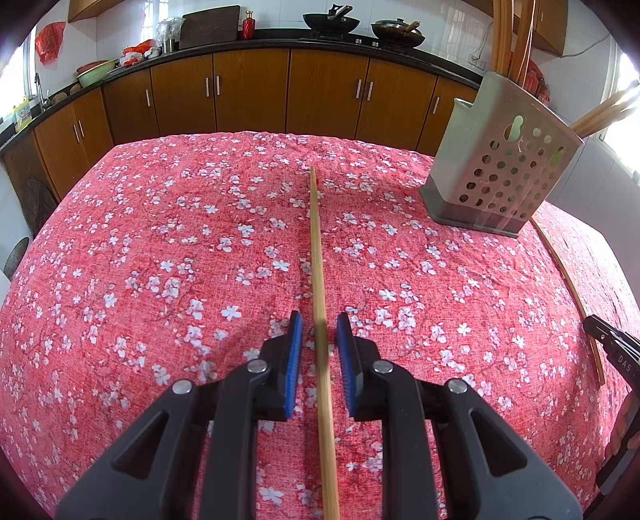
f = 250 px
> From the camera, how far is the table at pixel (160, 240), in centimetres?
Approx. 15.2 centimetres
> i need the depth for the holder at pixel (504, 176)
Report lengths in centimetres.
Approx. 15.5 centimetres
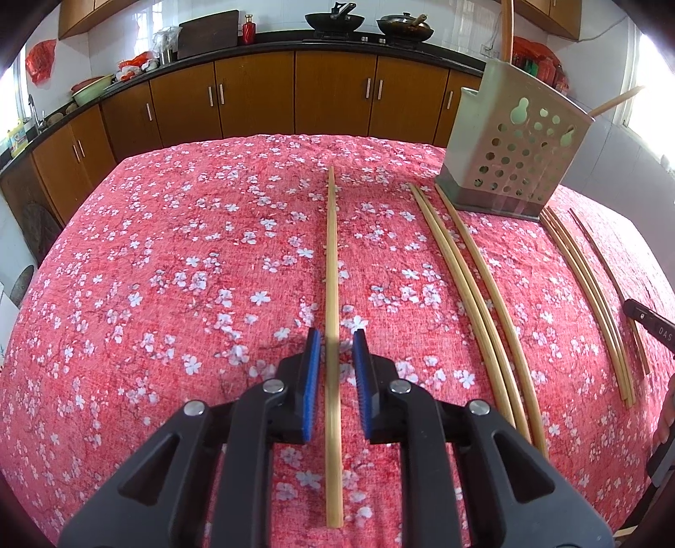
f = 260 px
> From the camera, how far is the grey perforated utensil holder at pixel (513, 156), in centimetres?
Approx. 16.5 centimetres
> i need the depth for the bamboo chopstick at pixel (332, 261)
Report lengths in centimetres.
Approx. 15.9 centimetres
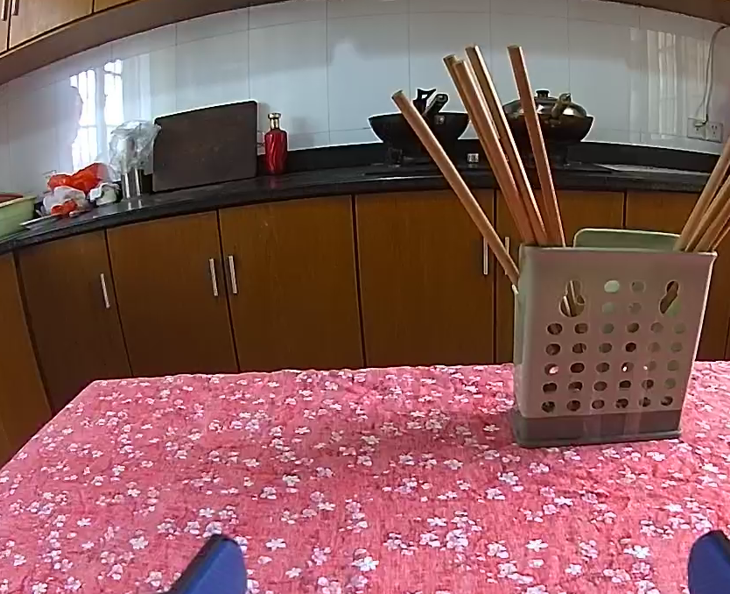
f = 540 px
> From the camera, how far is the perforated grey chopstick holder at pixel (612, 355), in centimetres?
Approx. 32.4 centimetres
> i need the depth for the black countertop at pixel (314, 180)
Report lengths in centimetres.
Approx. 151.6 centimetres
